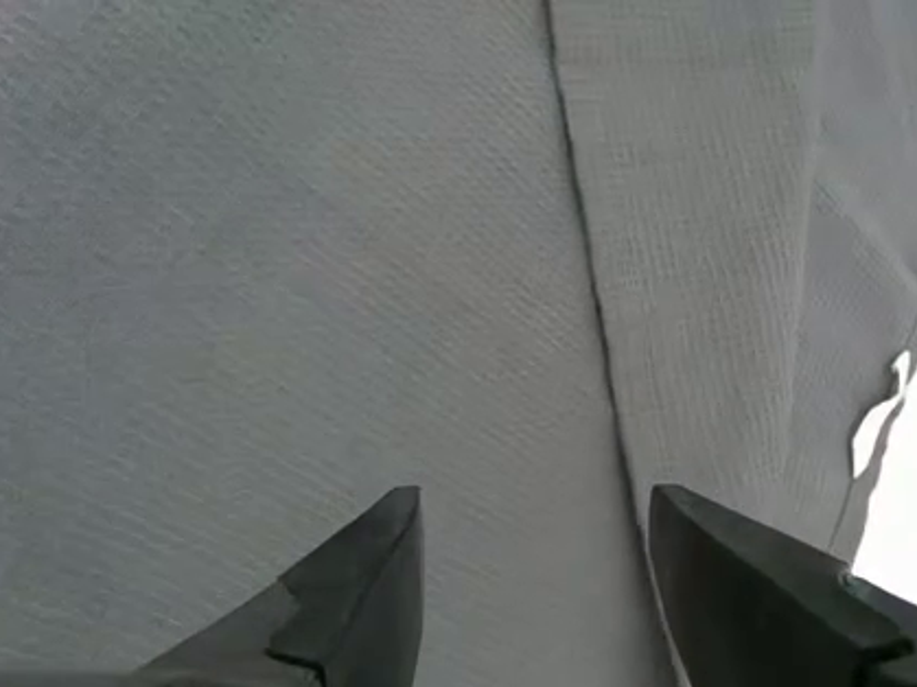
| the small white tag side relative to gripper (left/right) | right |
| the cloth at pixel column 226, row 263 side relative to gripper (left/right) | left |
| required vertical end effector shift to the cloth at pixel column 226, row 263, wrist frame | 27 mm up |
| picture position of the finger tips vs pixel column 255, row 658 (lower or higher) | higher |
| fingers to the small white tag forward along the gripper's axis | 194 mm |
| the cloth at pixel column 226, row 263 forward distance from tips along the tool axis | 84 mm |
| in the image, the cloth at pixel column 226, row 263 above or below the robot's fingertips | above |
